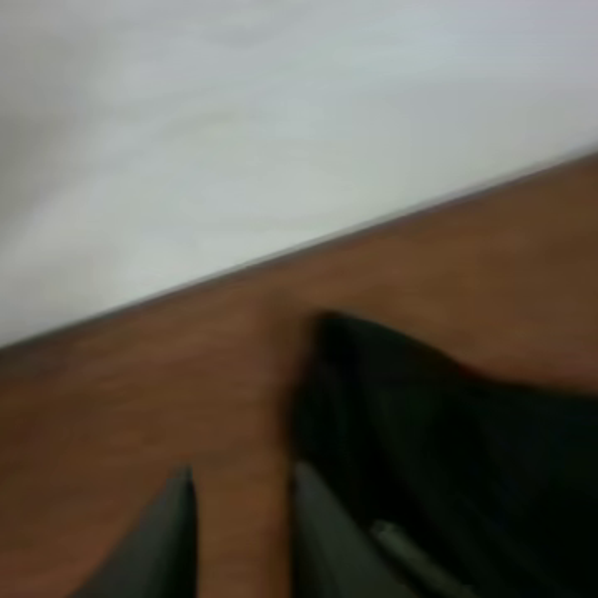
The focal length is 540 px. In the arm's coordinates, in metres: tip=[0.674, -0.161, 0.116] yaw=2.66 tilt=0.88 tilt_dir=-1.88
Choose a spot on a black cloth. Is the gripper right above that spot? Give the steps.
Black cloth: at (568, 495)
Where the gripper would land: (304, 511)
Gap right in the picture ≈ 0.092 m
Gap up in the picture ≈ 0.005 m
Picture right, in the arm's axes = (cos(yaw), sin(yaw)) = (cos(2.66), sin(2.66)) = (-0.886, 0.463)
Picture up, in the arm's axes = (-sin(yaw), cos(yaw)) = (-0.463, -0.886)
Move = gap right × picture right + gap up × picture up = 0.092 × (-0.886, 0.463) + 0.005 × (-0.463, -0.886) = (-0.084, 0.038) m
Target = tip + move = (0.674, -0.161) + (-0.084, 0.038) = (0.590, -0.123) m
Distance to move = √((-0.084)² + 0.038²) = 0.092 m
Lined up (within 0.02 m)? 0.092 ≥ 0.02, so no
